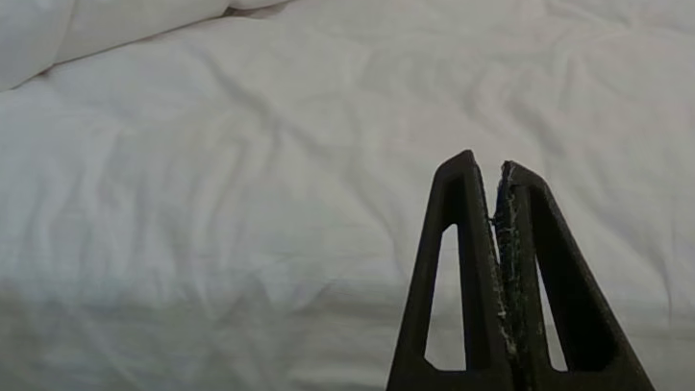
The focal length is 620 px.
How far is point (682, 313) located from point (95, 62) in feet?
1.591

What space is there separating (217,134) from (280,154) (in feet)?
0.185

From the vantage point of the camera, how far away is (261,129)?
0.443 m

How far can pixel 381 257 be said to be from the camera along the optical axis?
35.9 centimetres

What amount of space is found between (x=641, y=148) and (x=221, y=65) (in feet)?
1.095

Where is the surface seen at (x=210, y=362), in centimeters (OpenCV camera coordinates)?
(-8.3, 10.4, 40.0)

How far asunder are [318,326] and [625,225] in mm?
190

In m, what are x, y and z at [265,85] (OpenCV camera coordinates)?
(-0.061, -0.084, 0.497)

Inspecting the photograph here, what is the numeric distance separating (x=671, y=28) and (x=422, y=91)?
0.230m

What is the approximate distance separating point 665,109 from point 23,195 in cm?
43.9

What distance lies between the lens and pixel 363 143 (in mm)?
416

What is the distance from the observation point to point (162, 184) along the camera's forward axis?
1.406 feet

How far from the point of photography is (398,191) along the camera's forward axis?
1.258ft

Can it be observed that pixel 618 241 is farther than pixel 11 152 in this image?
No

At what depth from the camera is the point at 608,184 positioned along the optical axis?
1.200ft

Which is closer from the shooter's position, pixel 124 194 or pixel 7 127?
pixel 124 194

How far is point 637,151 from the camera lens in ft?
1.255

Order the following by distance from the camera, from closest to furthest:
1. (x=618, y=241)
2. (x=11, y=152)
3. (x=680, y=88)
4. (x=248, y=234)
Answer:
(x=618, y=241) < (x=248, y=234) < (x=680, y=88) < (x=11, y=152)

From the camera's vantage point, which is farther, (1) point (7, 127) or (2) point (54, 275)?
(1) point (7, 127)

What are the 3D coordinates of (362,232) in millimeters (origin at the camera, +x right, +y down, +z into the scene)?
(10, 22, 370)

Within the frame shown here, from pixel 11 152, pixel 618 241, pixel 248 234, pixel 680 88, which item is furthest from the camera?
pixel 11 152

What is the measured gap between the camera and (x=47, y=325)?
0.418 metres

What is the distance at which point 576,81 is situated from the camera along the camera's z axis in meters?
0.447
